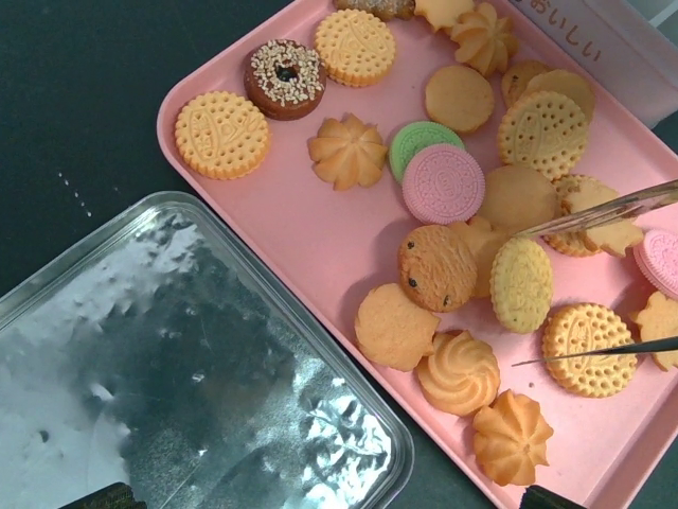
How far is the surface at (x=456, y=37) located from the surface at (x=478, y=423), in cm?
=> 21.4
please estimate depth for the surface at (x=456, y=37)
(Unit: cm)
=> 27.1
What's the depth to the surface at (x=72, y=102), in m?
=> 0.243
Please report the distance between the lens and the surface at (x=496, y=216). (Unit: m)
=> 0.247
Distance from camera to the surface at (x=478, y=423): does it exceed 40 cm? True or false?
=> False
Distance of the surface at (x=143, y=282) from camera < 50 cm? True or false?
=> True
